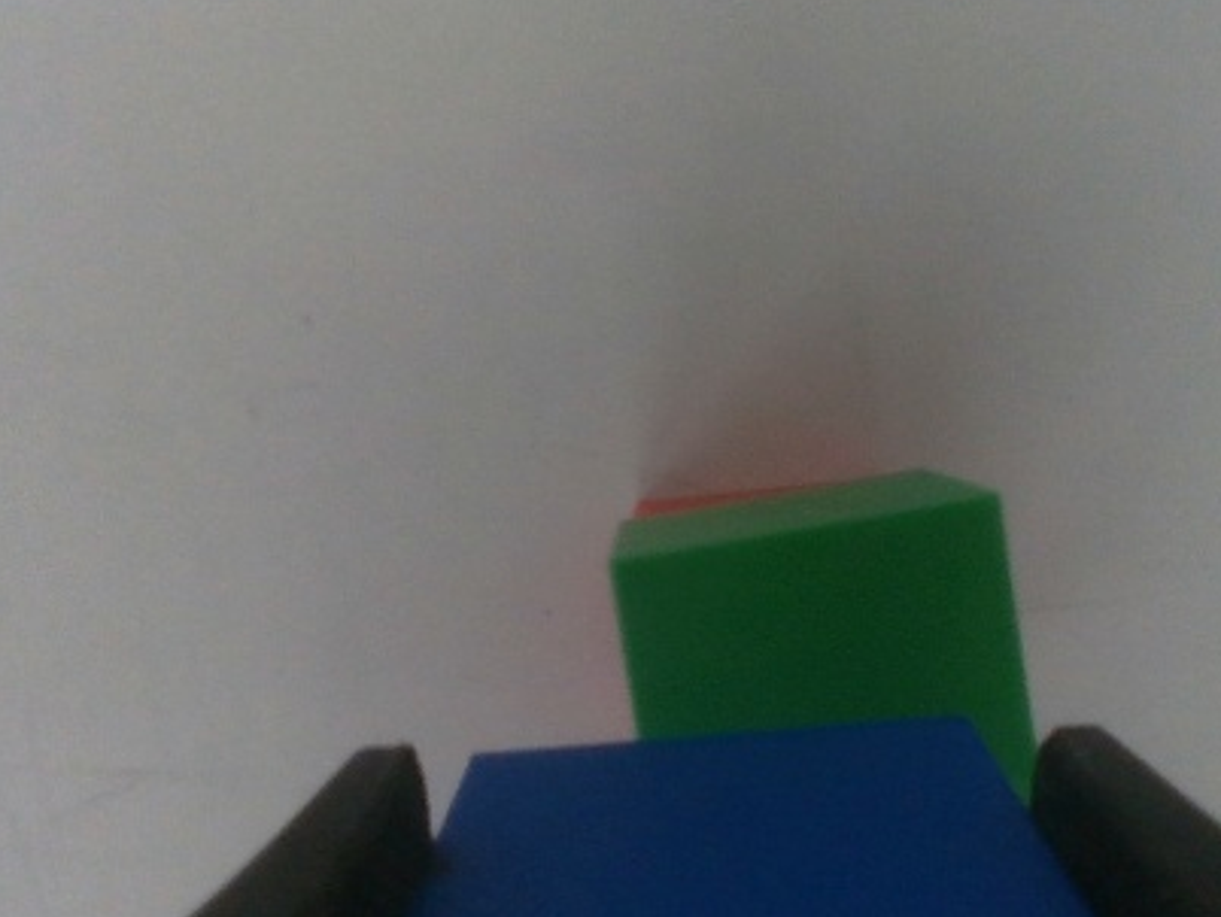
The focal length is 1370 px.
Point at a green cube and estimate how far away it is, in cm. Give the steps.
Position in the image: (815, 602)
Opposite edges: (634, 683), (1015, 627)
Size in pixels = √((1015 − 634)² + (683 − 627)²) = 385 px
Actual size ≈ 5.2 cm
Depth = focal length × actual size ÷ size in pixels = 1370 × 5.2 ÷ 385 = 18.5 cm
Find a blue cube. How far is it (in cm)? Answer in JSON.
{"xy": [736, 888], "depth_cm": 13.3}
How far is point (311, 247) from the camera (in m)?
0.247
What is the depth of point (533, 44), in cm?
24.8
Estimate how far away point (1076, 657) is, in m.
0.267
